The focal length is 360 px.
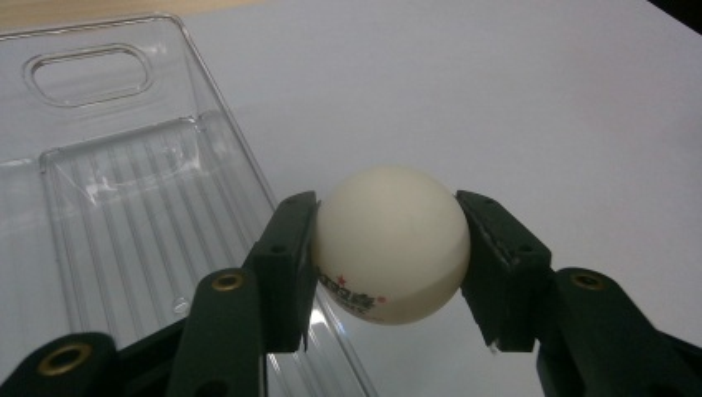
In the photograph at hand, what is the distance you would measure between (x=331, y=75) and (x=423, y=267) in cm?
24.9

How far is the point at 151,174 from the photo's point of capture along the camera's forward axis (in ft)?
0.710

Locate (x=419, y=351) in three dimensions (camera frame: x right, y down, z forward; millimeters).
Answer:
(36, 80, 188)

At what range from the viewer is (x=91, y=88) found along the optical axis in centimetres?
22.7

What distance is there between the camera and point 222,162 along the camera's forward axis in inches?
9.02

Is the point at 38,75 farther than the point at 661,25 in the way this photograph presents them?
No

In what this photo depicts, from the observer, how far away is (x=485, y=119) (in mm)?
290

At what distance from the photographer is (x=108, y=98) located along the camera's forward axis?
8.33 inches

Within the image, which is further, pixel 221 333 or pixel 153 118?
pixel 153 118

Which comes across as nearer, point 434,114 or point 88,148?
point 88,148

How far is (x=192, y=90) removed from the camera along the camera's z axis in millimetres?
235

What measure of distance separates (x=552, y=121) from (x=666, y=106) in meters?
0.138

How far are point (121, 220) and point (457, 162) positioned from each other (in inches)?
8.58

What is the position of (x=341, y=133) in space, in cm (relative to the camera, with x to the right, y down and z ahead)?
(-0.7, -4.7, 25.9)

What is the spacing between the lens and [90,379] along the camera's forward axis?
0.169ft

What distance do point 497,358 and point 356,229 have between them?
16.5 cm

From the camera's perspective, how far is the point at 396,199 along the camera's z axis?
0.071 m

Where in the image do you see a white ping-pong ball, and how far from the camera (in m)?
[389,243], 0.068 m
